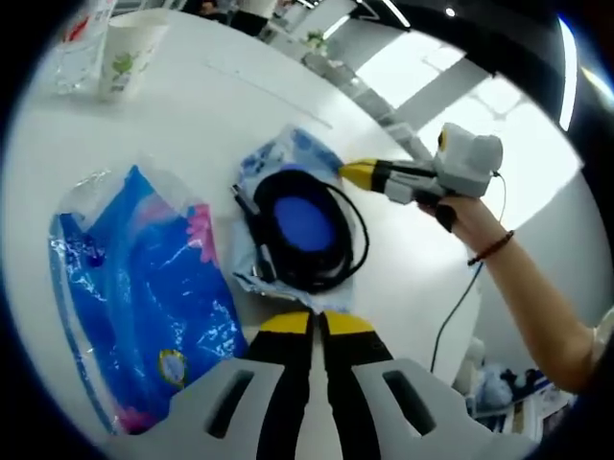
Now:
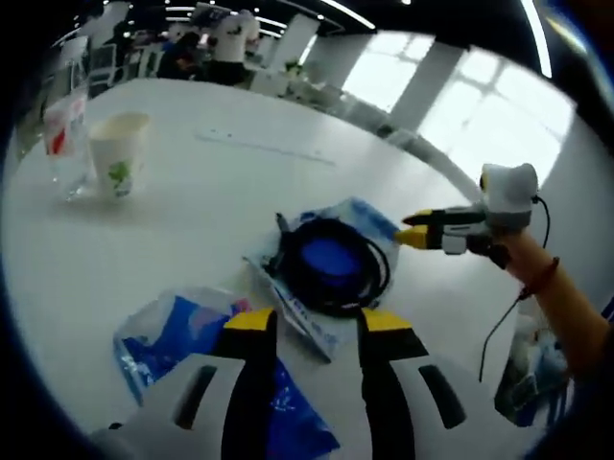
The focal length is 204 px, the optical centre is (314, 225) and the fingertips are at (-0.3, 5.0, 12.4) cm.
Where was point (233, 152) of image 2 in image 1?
[236, 85]
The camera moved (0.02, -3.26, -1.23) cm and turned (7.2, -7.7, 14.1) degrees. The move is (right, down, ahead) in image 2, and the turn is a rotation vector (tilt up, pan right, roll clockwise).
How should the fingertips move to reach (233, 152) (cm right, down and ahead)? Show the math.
Match in image 1: (236, 85)
Lens distortion: too large to triangulate
Depth ≈ 29.1 cm
Right of the camera ≈ -12.9 cm
Down from the camera ≈ -11.5 cm
Offset = (right, down, depth) − fingertips = (-12.9, -11.5, 29.1) − (-0.3, 5.0, 12.4) = (-12.6, -16.5, 16.7) cm
Between the fingers? no
